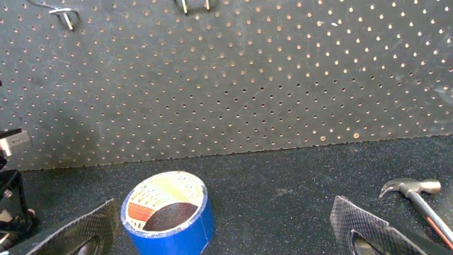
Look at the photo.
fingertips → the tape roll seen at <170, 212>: 21.4cm
